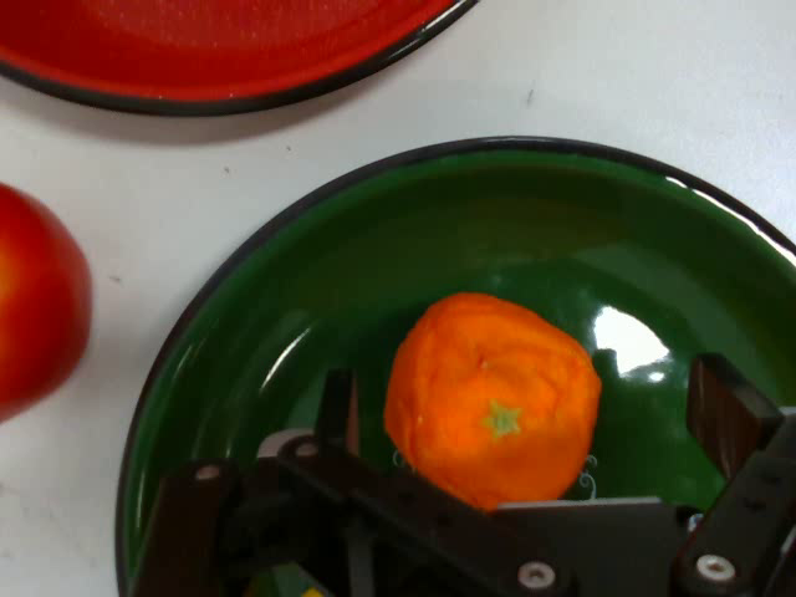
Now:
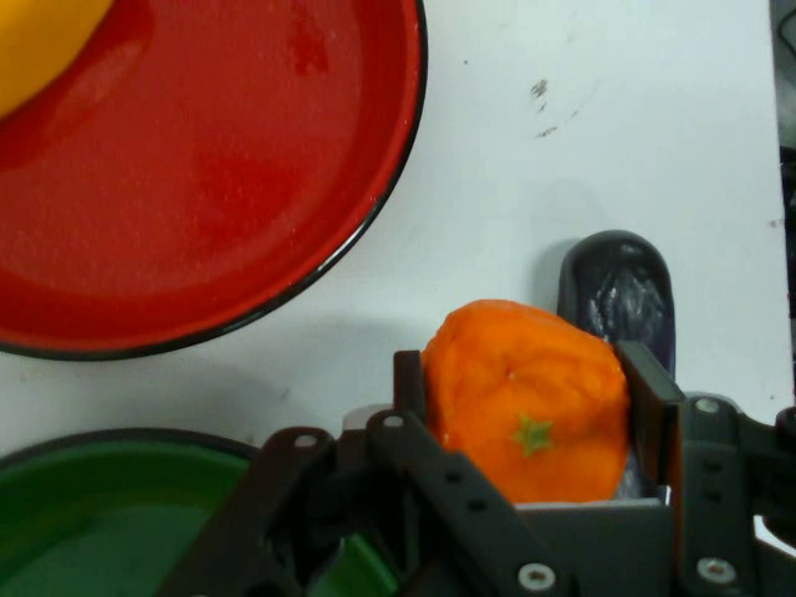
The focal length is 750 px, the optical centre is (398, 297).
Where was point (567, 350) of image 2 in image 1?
moved
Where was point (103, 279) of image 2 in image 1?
[272, 26]
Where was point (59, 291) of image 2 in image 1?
[228, 54]
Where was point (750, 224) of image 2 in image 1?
out of view
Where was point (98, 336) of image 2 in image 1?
[307, 70]
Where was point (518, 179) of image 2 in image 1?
out of view
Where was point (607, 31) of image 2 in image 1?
out of view
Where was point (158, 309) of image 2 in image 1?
[352, 34]
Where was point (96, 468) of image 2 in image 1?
[358, 223]
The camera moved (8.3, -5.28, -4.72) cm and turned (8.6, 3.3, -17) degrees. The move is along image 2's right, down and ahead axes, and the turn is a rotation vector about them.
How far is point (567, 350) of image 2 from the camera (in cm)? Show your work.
Same point in image 1: it moved, so can't triangulate
Depth by eye ≈ 18.2 cm
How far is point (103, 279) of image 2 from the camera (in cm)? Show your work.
Same point in image 1: (272, 26)
Lens distortion: small
Without the rotation = (272, 26) rotated by (-8.6, -3.3, 17) degrees = (300, 115)
Disparity in x = 300 − 103 = 197 px
Pixels from centre = 300 − 398 = -98 px
Depth = (focal length × move right − pixels from centre × move ahead) / disparity = (750 × 8.3 − (-98) × (-4.72)) / 197 = (6225 − 462.56) / 197 = 5762.44 / 197 = 29.3 cm
